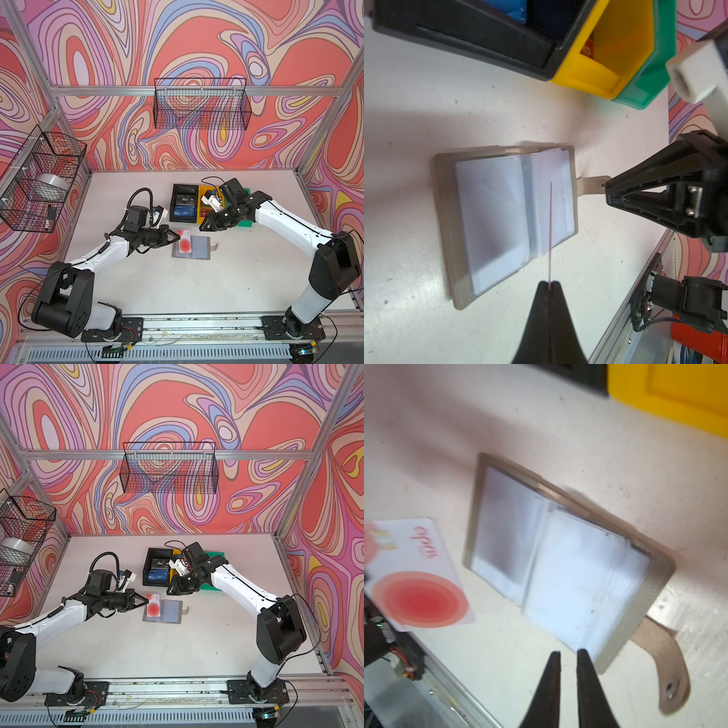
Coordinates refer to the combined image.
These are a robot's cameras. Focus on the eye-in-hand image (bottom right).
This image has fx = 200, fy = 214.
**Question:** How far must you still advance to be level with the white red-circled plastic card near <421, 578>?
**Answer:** 4.2 centimetres along the approach axis.

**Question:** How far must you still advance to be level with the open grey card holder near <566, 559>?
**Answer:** 5.8 centimetres along the approach axis.

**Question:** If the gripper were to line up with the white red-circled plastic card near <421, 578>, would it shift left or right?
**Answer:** Hmm, left.

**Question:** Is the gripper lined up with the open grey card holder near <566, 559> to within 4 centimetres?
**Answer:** yes

